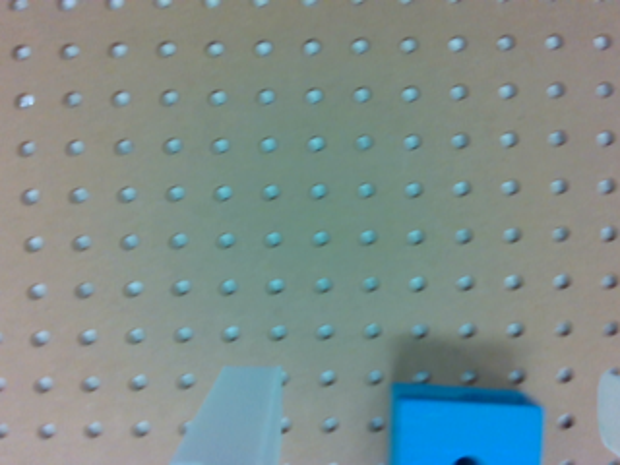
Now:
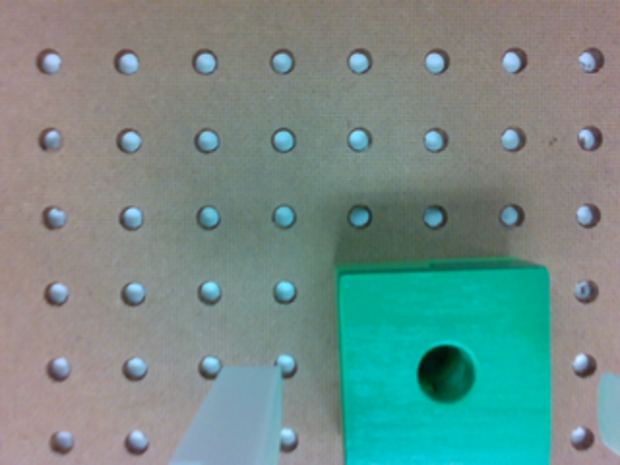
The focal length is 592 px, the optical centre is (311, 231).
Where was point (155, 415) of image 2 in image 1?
out of view
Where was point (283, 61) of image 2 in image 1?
out of view
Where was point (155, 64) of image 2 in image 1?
out of view
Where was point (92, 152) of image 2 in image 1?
out of view
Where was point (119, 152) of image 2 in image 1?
out of view
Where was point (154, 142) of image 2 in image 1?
out of view
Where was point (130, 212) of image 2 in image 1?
out of view
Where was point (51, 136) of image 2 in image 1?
out of view
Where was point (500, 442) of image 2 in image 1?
out of view
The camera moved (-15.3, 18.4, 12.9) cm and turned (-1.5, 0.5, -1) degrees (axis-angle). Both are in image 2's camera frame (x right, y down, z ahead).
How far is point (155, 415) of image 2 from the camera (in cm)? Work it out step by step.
Same point in image 1: out of view, so can't triangulate
Depth by eye ≈ 19.6 cm
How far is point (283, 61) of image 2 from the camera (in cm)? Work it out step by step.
Same point in image 1: out of view, so can't triangulate
Depth by eye ≈ 19.1 cm
